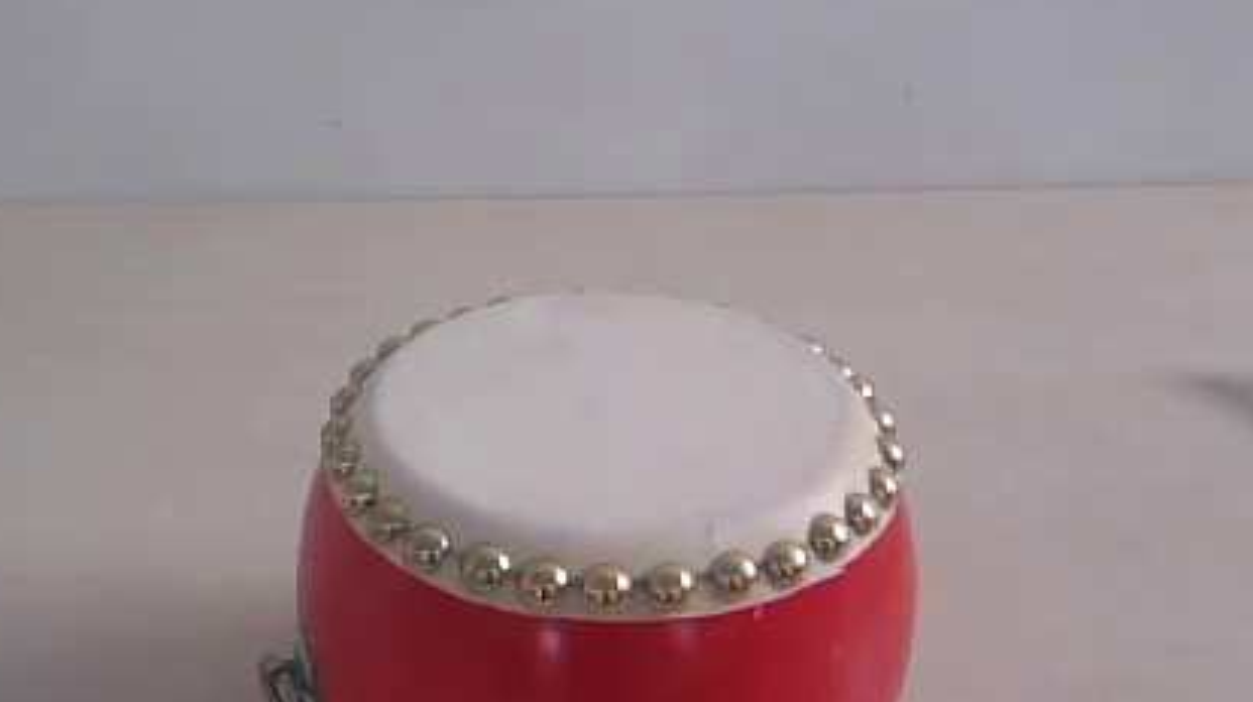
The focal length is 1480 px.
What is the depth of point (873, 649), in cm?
30.4
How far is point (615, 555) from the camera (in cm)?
27.6
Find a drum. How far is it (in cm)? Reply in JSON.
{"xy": [606, 576], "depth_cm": 27.4}
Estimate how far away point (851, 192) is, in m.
0.69
